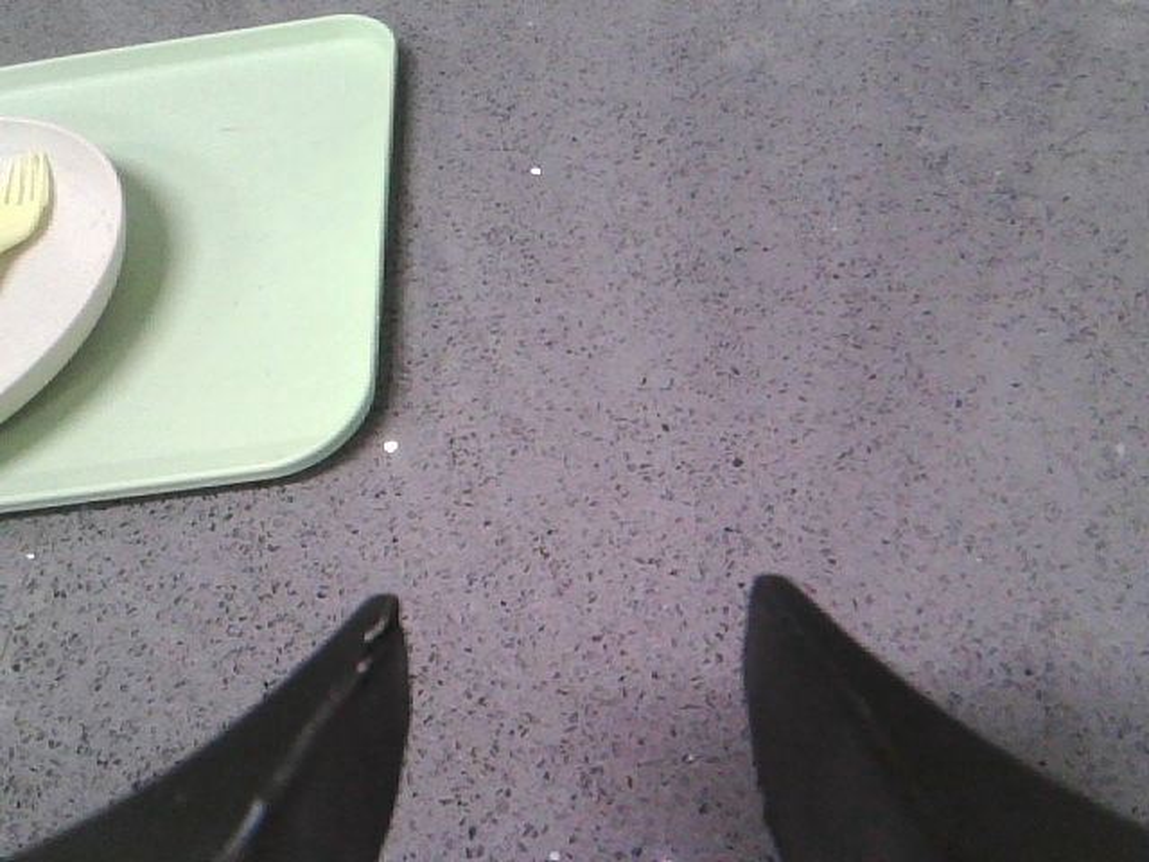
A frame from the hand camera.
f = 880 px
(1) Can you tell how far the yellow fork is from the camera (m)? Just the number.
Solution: 0.396
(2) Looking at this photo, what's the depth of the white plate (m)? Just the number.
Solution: 0.366
